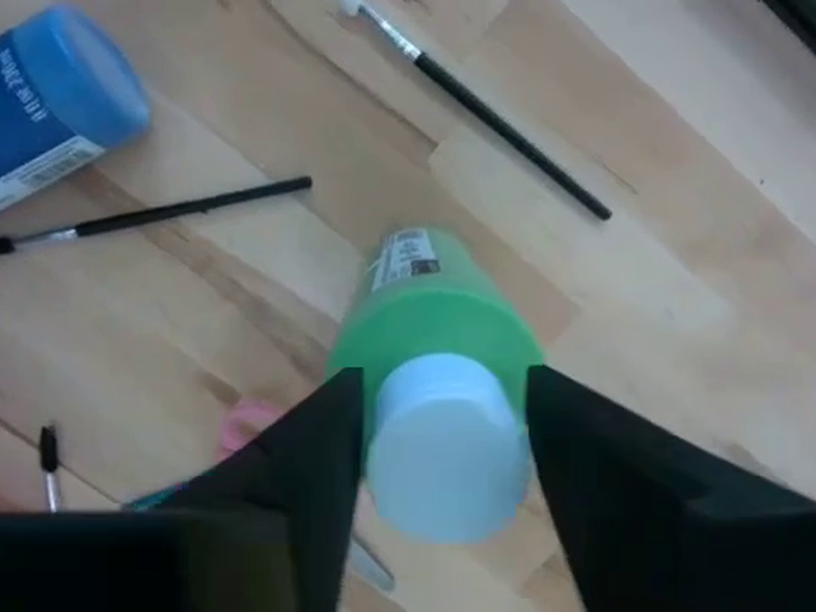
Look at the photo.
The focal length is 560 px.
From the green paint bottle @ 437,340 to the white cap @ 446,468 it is 1 in.
